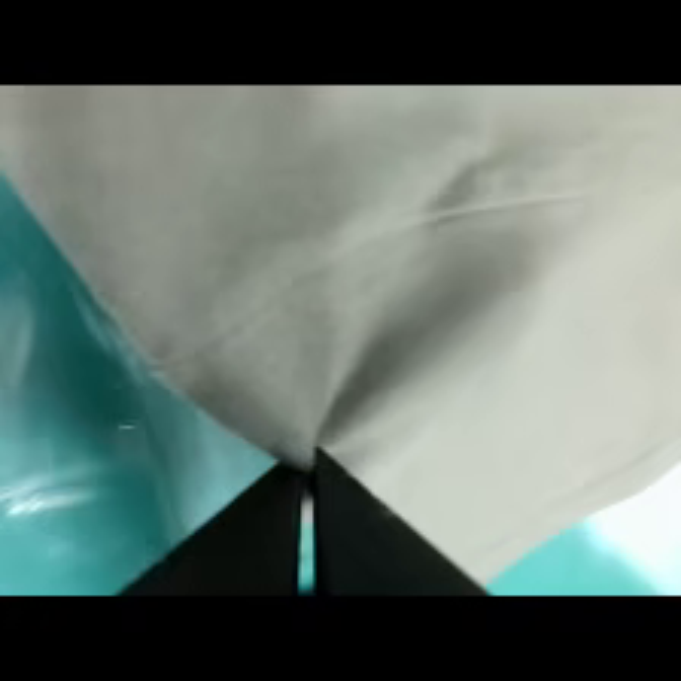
[request] Where along the depth axis is the spot at [65, 466], counting from the camera? Reply in plain English.
[reply] About 17.8 cm from the camera.
[request] Tell me the distance between the camera and the spot at [31, 250]. Reply in plain English.
[reply] Roughly 14.9 cm.
[request] How far do you reckon the spot at [53, 345] is from the spot at [16, 484]? Reply in plain English.
[reply] I get 4.0 cm.
[request] Estimate the real-world distance between the spot at [19, 457] and the spot at [31, 250]. Reply in plain English.
[reply] approx 5.3 cm
[request] What's the camera's distance to the spot at [16, 484]? Reply in plain English.
[reply] The spot at [16, 484] sits about 17.7 cm away.
[request] What distance is the spot at [62, 518] from the camera at? Reply in plain English.
[reply] 18.6 cm.
